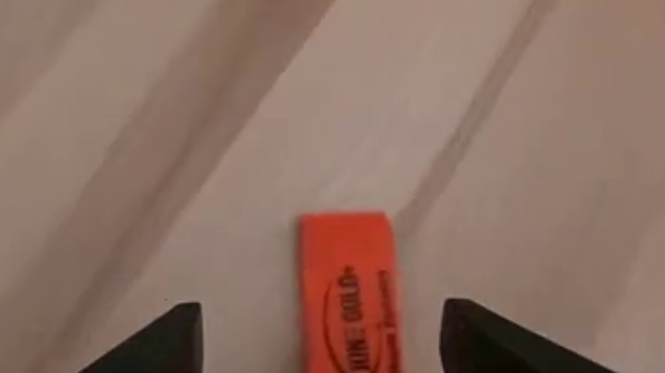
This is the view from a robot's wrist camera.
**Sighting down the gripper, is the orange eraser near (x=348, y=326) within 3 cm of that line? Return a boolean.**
true

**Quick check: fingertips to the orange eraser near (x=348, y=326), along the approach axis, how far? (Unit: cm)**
1.8 cm

